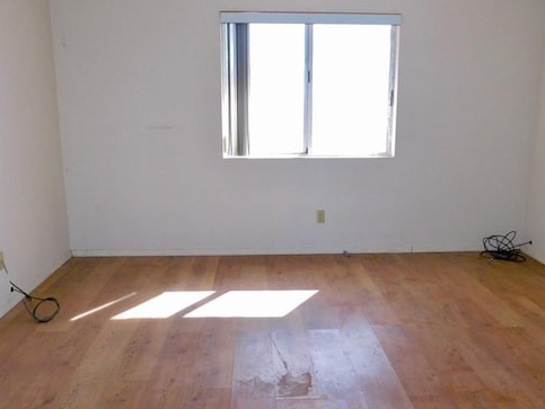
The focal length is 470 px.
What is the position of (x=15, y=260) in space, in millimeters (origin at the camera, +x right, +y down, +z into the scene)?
(-1706, 375, 3117)

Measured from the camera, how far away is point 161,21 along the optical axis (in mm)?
3741

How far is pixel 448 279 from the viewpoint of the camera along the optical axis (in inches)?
138

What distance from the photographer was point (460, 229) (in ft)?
13.7

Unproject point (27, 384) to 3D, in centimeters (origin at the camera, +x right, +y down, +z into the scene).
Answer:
(-115, 85, 220)

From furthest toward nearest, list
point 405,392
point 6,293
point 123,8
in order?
point 123,8, point 6,293, point 405,392

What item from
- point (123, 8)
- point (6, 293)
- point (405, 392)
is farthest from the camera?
point (123, 8)

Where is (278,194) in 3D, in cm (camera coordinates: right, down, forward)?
(5, -9, 403)

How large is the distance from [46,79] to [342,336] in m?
2.91

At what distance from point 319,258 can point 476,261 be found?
132 cm

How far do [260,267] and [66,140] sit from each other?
1.91 metres

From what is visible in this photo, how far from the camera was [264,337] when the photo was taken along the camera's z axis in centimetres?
263

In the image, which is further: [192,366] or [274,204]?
[274,204]

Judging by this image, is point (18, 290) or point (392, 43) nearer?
point (18, 290)

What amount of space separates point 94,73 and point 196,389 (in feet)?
9.00

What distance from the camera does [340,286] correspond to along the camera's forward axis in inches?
133

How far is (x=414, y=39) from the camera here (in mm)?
3849

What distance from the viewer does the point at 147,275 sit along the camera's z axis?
3.63m

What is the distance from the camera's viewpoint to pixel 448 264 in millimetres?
3873

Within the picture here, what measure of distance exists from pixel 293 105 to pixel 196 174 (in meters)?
1.01

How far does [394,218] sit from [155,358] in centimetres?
249

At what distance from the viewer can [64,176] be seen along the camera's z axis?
392 cm

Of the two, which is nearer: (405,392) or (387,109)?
(405,392)
